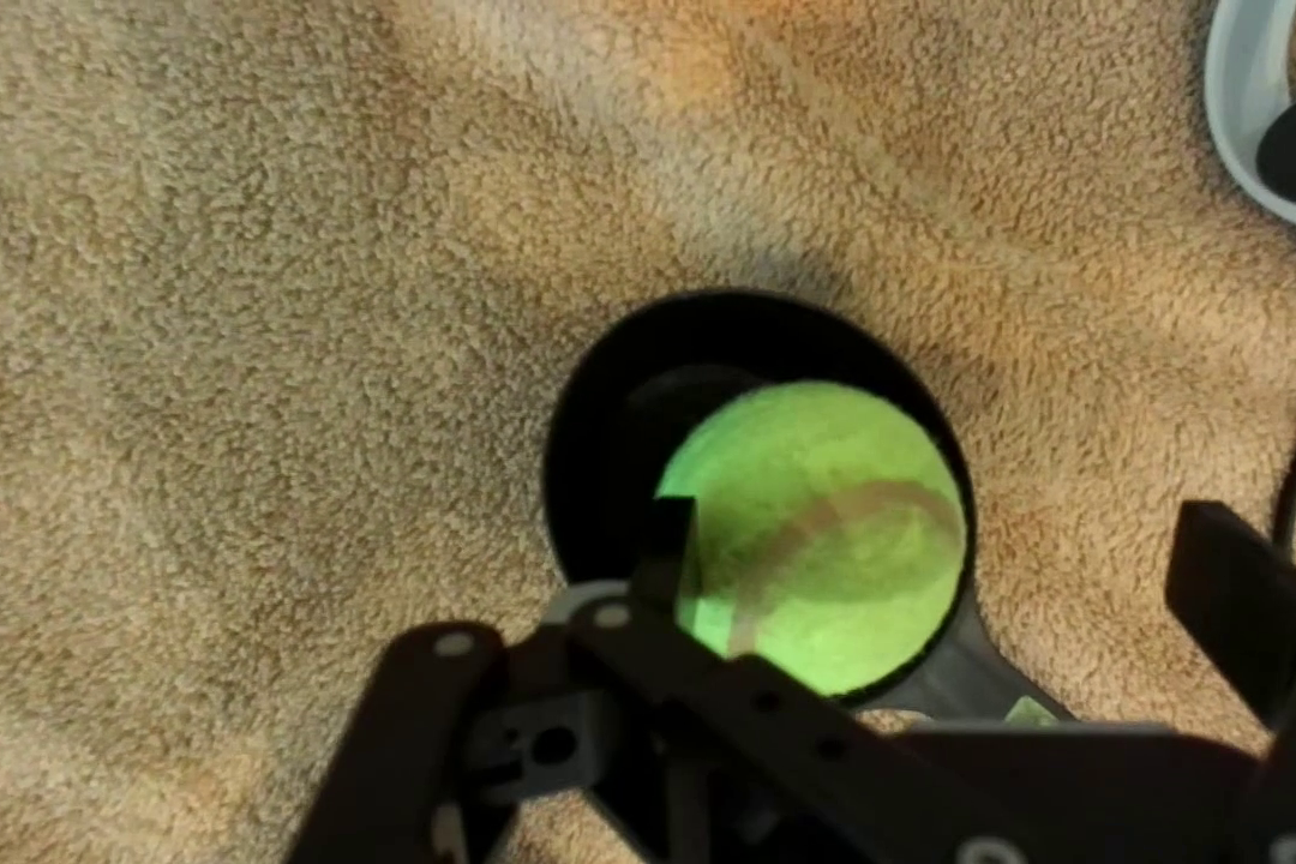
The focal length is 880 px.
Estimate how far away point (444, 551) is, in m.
0.198
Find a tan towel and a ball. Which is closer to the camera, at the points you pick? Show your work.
Tan towel: pixel (346, 199), depth: about 19.4 cm
Ball: pixel (810, 469), depth: about 16.0 cm
Comparison: 16.0 < 19.4
Answer: ball
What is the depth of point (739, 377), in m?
0.201
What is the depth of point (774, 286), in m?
0.212
